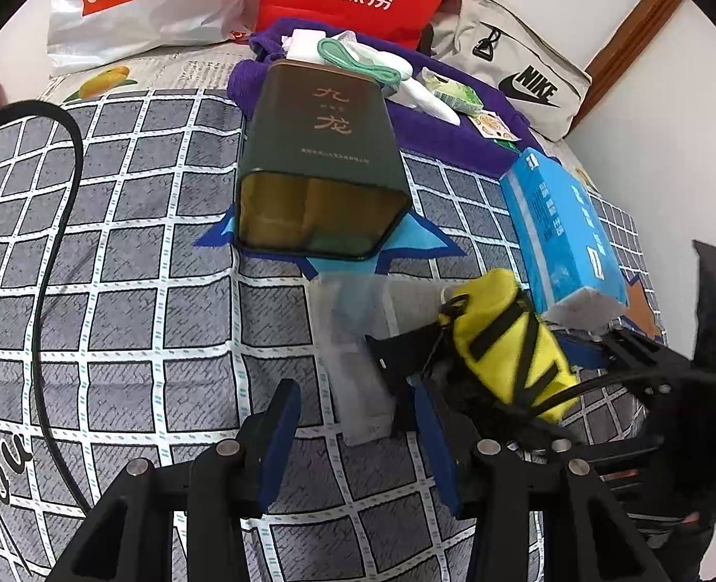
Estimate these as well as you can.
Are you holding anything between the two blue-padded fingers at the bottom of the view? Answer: No, the two fingers are open with nothing gripped between them.
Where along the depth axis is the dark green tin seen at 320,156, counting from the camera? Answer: 12.7 centimetres
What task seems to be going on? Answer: Possibly sorting or tidying items on a bed
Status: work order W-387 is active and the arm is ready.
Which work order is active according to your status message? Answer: W-387
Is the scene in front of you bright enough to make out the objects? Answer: Yes, the scene is lit well enough to make out the objects clearly.
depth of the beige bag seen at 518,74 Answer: 35.6 centimetres
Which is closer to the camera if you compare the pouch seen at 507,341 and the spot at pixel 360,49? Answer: the pouch seen at 507,341
